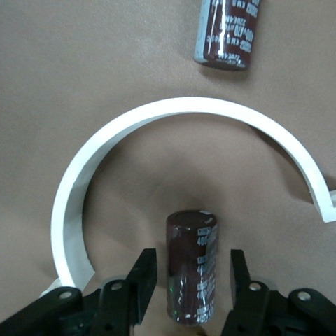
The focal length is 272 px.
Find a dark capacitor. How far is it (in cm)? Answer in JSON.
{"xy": [192, 244], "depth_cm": 14.8}
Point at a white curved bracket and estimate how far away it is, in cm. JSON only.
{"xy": [193, 107], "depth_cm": 13.7}
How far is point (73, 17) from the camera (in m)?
0.151
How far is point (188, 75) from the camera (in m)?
0.156
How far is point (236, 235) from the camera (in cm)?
17.5
